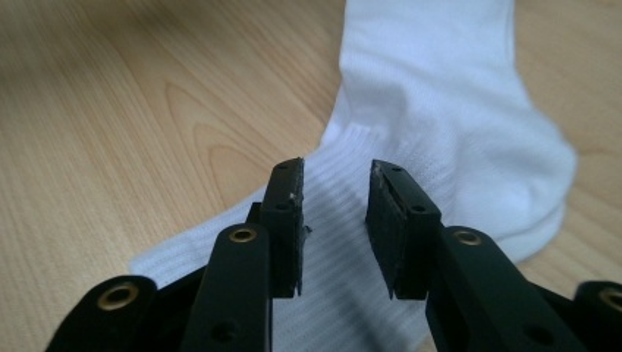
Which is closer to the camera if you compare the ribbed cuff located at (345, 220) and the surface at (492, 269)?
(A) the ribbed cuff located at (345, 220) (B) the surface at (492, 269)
(B)
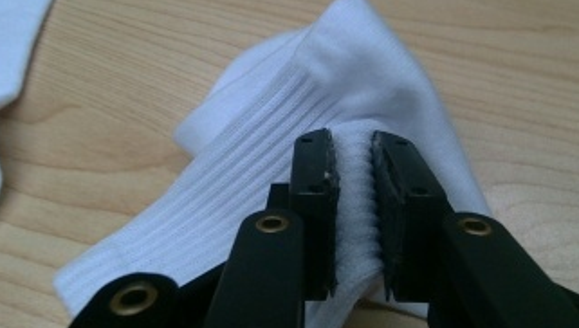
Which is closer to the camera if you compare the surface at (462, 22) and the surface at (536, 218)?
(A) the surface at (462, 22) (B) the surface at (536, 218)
(B)
